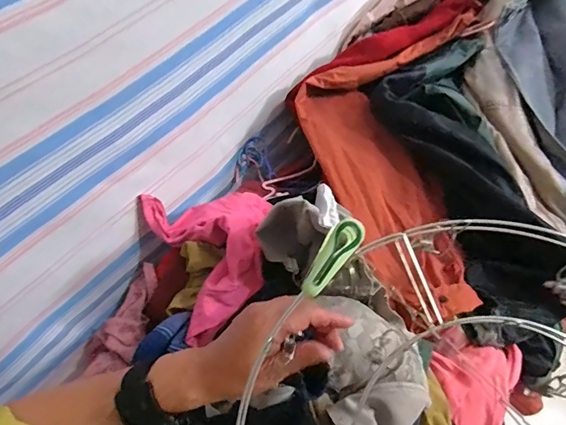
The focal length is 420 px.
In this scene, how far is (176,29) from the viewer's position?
1.790 feet

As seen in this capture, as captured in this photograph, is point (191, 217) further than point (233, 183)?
No

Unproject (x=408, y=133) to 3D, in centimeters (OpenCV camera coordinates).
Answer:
(19.9, -12.5, 68.4)

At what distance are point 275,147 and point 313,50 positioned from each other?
0.194 meters

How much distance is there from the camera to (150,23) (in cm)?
51.0

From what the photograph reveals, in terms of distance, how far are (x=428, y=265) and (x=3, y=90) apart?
552mm

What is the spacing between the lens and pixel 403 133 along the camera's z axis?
69.4 cm

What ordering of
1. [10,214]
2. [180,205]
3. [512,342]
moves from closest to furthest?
[10,214] < [512,342] < [180,205]

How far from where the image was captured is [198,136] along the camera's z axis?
0.667 meters

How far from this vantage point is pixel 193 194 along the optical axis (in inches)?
27.84

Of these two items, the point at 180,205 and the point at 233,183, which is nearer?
the point at 180,205

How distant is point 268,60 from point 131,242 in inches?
14.92

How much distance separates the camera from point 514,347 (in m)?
0.596

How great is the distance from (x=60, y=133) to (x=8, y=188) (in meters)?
0.083

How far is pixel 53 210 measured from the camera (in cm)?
51.2

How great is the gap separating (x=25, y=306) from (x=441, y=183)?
2.042 feet

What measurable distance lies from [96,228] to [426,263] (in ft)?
1.531

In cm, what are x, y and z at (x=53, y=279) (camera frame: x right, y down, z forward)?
(-31.0, 9.1, 55.2)

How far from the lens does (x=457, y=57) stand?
2.593ft

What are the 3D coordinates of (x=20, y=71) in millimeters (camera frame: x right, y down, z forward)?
(-262, -139, 418)

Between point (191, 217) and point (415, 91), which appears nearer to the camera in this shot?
point (191, 217)

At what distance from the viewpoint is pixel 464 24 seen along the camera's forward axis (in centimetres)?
78.9

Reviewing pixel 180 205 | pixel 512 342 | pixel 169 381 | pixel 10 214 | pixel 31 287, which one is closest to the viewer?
pixel 169 381
